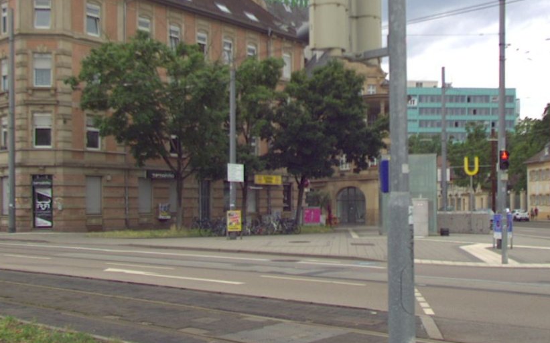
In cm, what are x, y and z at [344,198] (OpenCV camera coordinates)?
(747, 283, 7158)

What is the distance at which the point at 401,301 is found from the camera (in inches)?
403

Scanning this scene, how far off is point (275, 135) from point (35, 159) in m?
17.7

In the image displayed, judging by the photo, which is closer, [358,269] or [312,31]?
[312,31]

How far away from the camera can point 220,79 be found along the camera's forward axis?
115 feet

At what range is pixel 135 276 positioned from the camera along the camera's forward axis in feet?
48.4

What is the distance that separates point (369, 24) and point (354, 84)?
41436mm

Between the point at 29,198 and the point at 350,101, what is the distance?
21.0 m

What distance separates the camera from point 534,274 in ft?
47.5

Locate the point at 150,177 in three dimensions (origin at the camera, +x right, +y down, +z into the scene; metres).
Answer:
(-8.29, 0.40, 44.95)

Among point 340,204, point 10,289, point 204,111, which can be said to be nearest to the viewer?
point 10,289

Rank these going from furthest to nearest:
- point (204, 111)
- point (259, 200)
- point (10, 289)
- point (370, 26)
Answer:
point (259, 200)
point (204, 111)
point (10, 289)
point (370, 26)

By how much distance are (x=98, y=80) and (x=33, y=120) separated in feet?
26.9

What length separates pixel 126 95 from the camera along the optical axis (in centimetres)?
3305

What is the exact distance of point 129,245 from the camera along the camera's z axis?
28.1 metres

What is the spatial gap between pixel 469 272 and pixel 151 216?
32.7m

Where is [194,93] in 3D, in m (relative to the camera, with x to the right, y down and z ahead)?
(-3.98, -3.79, 33.48)

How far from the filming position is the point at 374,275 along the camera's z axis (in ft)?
47.8

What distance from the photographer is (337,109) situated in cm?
4330

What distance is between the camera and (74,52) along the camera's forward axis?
136 feet

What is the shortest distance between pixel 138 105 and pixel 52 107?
5.73 m

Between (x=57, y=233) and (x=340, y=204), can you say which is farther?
(x=340, y=204)
